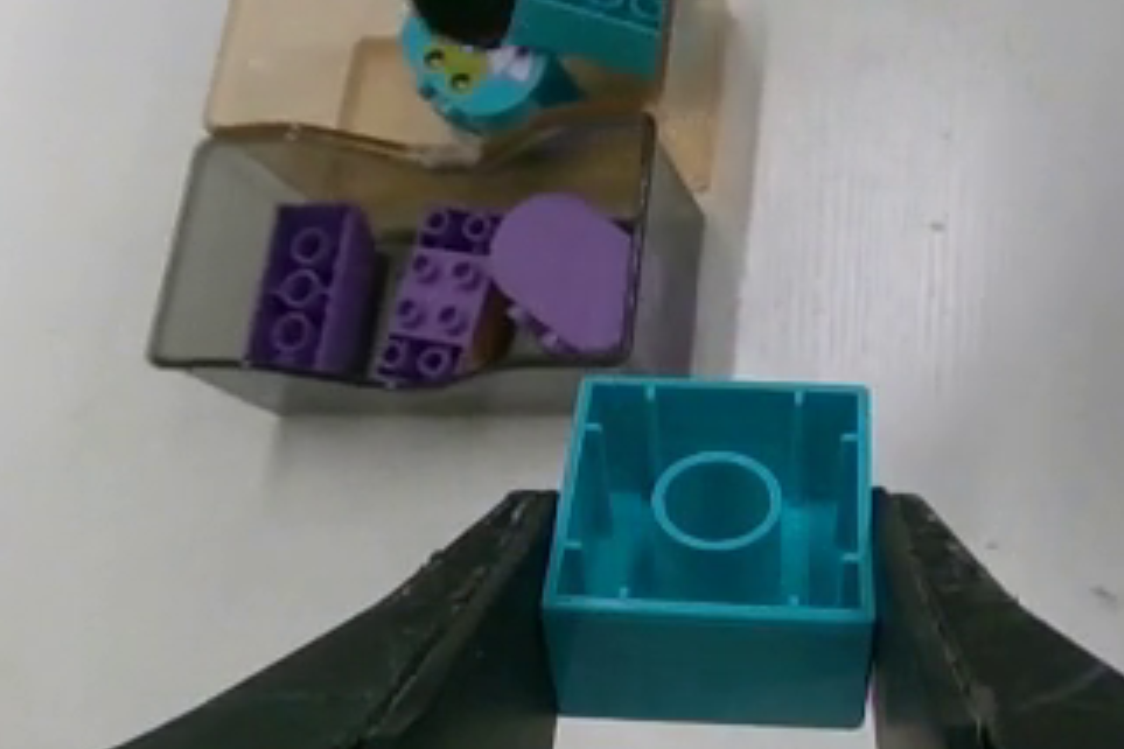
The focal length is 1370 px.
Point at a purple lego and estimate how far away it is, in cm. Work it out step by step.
Pixel: (320, 274)
Opposite edges: (303, 370), (331, 204)
Apparent size = sqrt((331 - 303)^2 + (370 - 204)^2) = 168 px
Real size ≈ 5.9 cm
Distance = focal length * real size / apparent size = 1370 * 5.9 / 168 = 48.1 cm
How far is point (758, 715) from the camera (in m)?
0.14
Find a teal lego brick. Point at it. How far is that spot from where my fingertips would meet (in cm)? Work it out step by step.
Where the fingertips would meet: pixel (709, 522), depth ≈ 14.9 cm
Teal lego brick: pixel (709, 596), depth ≈ 13.6 cm
Ahead = object depth - fingertip depth = 13.6 - 14.9 = -1.3 cm
Right of the fingertips ≈ 0.0 cm
Down from the fingertips ≈ 0.6 cm
Distance = sqrt(ahead^2 + right^2 + down^2) = sqrt((-1.3)^2 + 0.0^2 + 0.6^2) = 1.4 cm
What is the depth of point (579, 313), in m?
0.42
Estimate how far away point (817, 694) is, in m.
0.14
